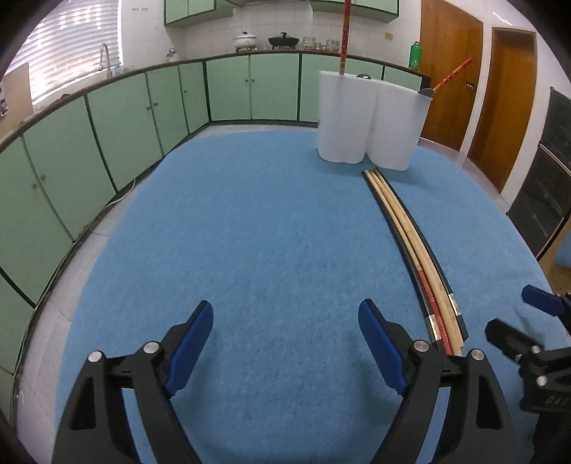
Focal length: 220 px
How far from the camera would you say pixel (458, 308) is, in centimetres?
13 centimetres.
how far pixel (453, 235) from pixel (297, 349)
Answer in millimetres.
206 millimetres.
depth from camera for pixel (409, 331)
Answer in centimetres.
13 centimetres.
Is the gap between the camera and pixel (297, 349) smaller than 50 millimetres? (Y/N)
N.
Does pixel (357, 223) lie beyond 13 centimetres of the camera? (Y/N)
Y.
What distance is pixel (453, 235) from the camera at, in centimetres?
19 centimetres.
